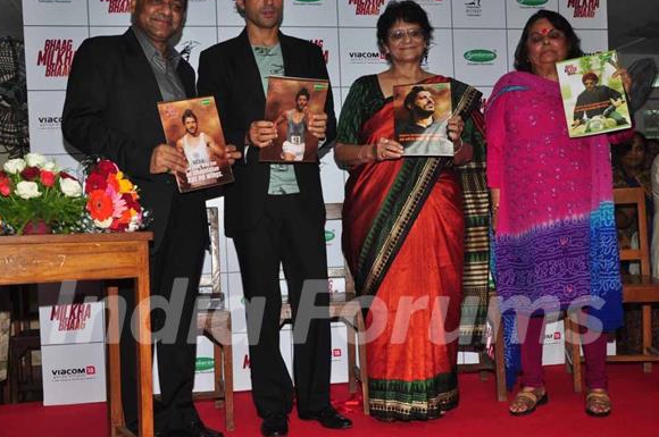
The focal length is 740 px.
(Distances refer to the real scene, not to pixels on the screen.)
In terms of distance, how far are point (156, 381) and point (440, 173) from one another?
203 cm

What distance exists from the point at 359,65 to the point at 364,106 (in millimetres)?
1289

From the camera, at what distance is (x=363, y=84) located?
314 cm

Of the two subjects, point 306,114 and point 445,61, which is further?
point 445,61

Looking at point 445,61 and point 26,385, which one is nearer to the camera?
point 445,61

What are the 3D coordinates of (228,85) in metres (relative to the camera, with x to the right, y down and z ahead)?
(-0.40, -0.53, 2.95)

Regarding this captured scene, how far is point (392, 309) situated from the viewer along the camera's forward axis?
10.0 feet

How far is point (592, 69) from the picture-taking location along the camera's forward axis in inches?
116

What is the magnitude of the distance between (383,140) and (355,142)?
26 centimetres

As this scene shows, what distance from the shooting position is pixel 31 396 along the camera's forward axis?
18.9 ft

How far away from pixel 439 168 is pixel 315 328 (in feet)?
2.72

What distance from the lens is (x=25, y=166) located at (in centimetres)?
220

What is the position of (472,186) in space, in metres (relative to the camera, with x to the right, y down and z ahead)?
(0.63, -0.14, 3.27)

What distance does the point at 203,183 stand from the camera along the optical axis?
262cm

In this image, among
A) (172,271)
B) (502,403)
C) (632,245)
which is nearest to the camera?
(172,271)

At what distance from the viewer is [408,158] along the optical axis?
3.03 meters

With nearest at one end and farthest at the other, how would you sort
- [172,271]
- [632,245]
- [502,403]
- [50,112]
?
[172,271] → [502,403] → [50,112] → [632,245]

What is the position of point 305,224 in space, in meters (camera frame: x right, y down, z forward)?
(-0.10, 0.02, 2.96)

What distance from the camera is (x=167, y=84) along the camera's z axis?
281 centimetres

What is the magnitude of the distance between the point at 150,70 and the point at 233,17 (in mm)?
1554

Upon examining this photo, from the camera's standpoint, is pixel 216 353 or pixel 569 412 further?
pixel 216 353

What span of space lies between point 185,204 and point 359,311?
36.7 inches

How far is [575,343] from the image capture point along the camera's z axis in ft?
11.5
